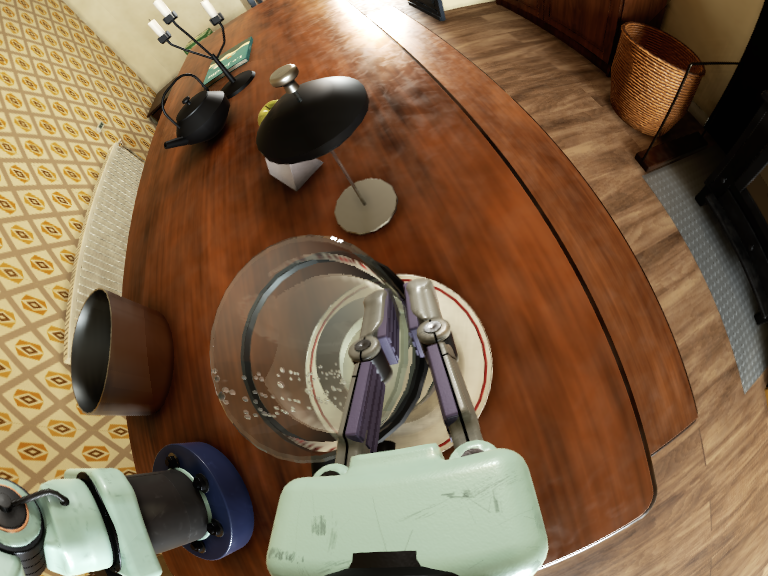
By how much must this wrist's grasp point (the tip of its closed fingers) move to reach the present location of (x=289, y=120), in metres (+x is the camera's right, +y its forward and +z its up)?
(-0.082, 0.079, 0.144)

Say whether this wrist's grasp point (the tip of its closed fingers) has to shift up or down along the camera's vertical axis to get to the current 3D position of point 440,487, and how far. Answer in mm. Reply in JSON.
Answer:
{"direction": "down", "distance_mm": 23}

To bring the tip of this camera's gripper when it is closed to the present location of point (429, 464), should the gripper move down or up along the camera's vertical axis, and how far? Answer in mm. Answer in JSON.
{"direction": "down", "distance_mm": 22}

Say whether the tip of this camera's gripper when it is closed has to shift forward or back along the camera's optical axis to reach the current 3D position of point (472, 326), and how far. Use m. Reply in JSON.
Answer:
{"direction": "forward", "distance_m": 0.151}

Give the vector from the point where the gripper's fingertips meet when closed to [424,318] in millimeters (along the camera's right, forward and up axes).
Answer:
(7, -20, 2)

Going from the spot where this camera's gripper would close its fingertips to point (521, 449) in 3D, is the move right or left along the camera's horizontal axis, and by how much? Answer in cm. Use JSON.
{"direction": "right", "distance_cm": 12.5}

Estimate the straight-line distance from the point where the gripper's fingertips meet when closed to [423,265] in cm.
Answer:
20.8

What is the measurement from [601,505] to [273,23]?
1.44m

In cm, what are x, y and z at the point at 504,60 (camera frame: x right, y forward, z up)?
(74.1, 141.3, 139.8)

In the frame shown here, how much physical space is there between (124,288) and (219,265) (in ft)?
1.07

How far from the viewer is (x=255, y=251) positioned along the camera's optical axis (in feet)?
1.32

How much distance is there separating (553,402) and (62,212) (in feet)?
5.67

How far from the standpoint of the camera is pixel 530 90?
1292mm

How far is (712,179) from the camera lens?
27.85 inches

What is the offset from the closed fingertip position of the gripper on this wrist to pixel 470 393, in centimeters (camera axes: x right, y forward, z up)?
(7.2, 13.3, -8.4)

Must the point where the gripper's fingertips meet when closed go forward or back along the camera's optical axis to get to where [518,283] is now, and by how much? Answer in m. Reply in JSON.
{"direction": "forward", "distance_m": 0.167}

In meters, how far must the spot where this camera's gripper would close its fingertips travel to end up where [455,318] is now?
0.17

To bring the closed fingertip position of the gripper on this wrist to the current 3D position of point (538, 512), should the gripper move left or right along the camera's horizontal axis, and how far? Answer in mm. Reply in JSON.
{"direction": "right", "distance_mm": 18}

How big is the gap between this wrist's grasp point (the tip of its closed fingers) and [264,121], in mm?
219

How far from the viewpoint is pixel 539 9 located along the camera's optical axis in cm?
129.5
